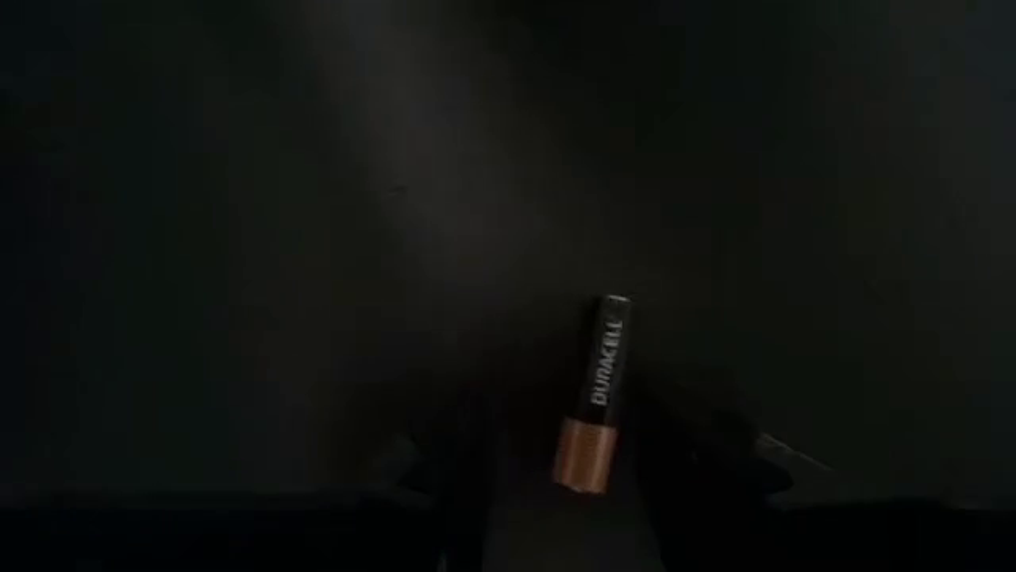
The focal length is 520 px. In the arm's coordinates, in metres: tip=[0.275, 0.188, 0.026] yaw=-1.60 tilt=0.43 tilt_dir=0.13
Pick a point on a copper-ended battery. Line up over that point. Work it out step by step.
Copper-ended battery: at (592, 415)
Spot straight below the gripper: (561, 363)
Offset right in the image ≈ 0.008 m
Offset up in the image ≈ -0.014 m
Image right, in the arm's axes = (cos(yaw), sin(yaw)) = (cos(-1.60), sin(-1.60)) = (-0.029, -1.000)
Image up, in the arm's axes = (-sin(yaw), cos(yaw)) = (1.000, -0.029)
Move = offset right × image right + offset up × image up = 0.008 × (-0.029, -1.000) + (-0.014) × (1.000, -0.029) = (-0.014, -0.008) m
Goal = tip + move = (0.275, 0.188) + (-0.014, -0.008) = (0.261, 0.180) m
Distance to move = √((-0.014)² + (-0.008)²) = 0.016 m
Lined up to begin with (within 0.02 m)? 0.016 < 0.02, so yes
